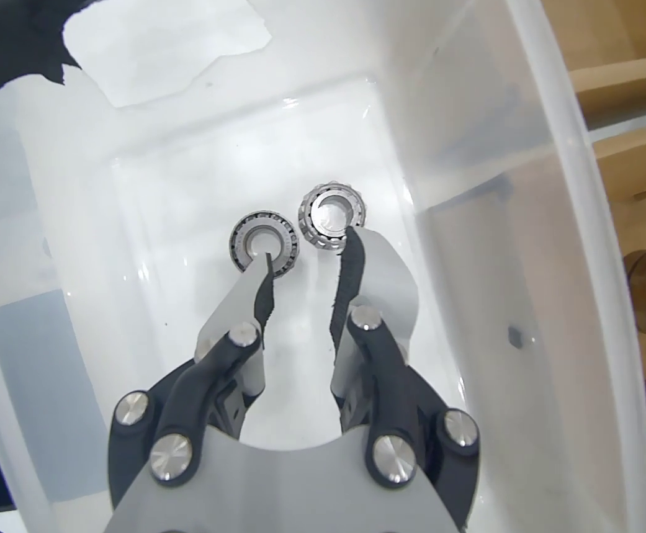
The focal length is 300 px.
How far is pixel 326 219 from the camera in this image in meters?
0.165

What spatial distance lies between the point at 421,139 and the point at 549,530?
0.678 ft

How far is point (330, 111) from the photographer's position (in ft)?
0.570

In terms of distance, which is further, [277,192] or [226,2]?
[277,192]

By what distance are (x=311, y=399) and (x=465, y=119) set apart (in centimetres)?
16.6

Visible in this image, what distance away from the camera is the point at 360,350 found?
0.282 feet

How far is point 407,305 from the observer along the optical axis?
100 mm

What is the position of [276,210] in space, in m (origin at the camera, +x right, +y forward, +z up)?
(-0.029, 0.175, 0.034)

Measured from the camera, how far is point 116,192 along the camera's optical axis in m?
0.169

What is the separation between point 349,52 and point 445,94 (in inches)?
2.44

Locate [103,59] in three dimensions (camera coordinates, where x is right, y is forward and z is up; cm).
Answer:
(-8.6, 10.2, 8.2)

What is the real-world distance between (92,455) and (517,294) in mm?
255

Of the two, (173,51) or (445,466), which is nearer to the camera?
(445,466)

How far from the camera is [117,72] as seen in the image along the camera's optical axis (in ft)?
0.366

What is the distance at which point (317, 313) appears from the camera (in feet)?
0.587

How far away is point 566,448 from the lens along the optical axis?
0.119 m

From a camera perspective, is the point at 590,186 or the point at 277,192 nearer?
the point at 590,186
